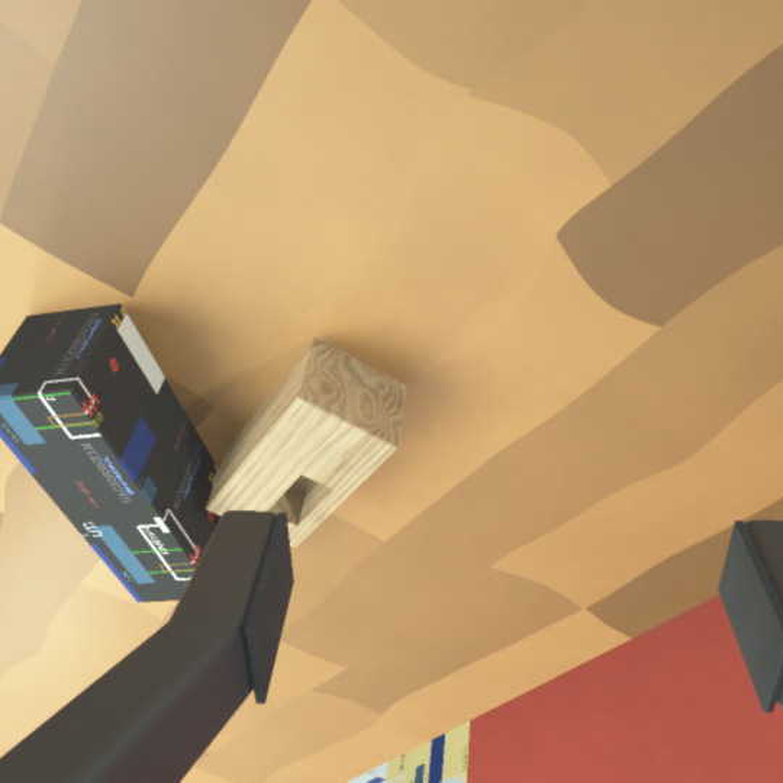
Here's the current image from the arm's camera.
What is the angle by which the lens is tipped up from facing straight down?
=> 45 degrees.
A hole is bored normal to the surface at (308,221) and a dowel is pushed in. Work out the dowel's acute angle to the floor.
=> 90 degrees.
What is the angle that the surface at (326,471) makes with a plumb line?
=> 90 degrees.
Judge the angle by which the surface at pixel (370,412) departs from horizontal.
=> 90 degrees.
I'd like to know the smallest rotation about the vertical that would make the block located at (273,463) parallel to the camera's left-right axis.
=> 58 degrees.
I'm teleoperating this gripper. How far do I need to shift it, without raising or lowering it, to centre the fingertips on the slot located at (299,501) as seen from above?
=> 13 cm.
